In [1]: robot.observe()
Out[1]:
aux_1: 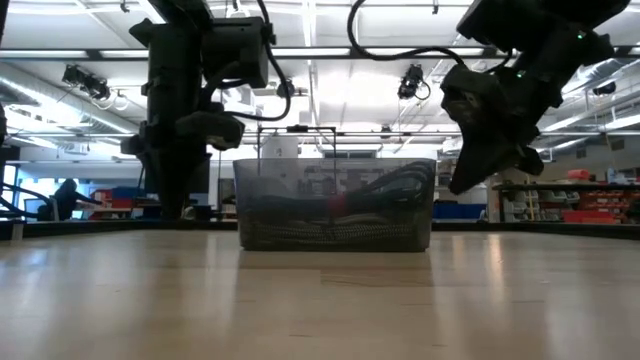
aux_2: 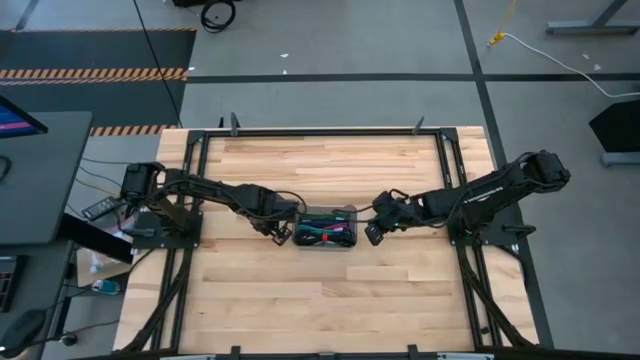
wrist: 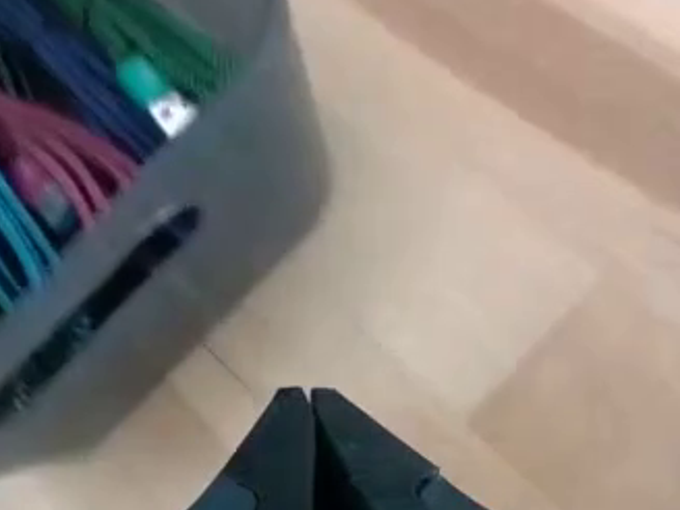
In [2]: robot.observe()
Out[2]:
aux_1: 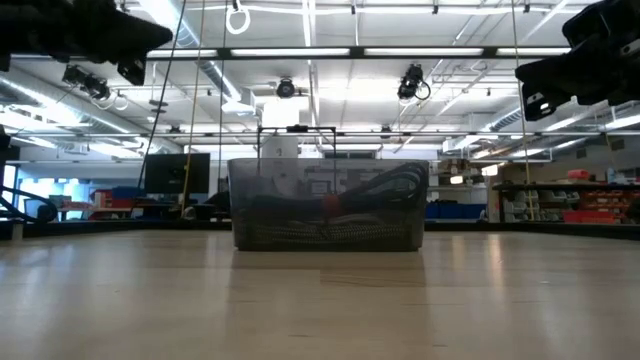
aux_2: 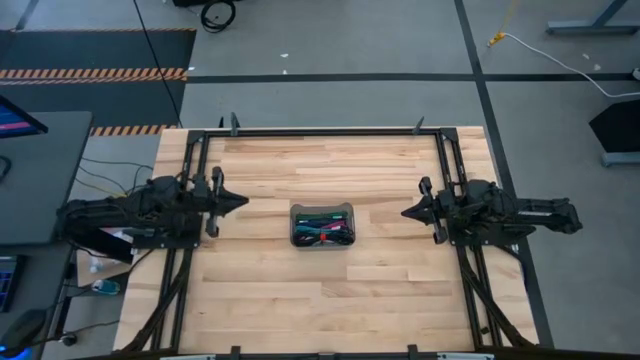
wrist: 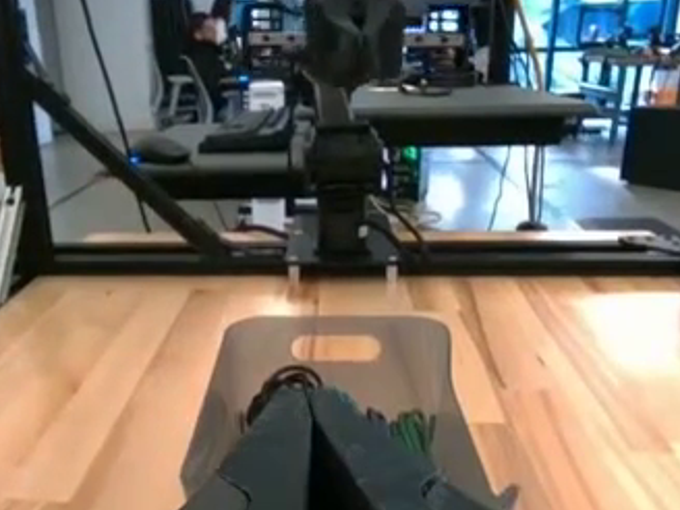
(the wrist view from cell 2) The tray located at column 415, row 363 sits 17.4 inches from the camera.
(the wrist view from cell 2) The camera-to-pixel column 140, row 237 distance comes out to 34.5 inches.
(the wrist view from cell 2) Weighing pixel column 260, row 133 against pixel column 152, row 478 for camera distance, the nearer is pixel column 152, row 478.
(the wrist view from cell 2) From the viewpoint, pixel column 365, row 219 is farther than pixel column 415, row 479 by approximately 27.5 inches.
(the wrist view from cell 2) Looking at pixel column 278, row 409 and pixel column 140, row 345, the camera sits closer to pixel column 278, row 409.
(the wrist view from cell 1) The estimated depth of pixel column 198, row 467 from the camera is 6.8 inches.
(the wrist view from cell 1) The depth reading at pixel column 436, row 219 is 7.1 inches.
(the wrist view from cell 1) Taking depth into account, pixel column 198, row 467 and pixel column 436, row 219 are 3.6 inches apart.
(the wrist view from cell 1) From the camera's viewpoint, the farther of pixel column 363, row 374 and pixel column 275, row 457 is pixel column 363, row 374.
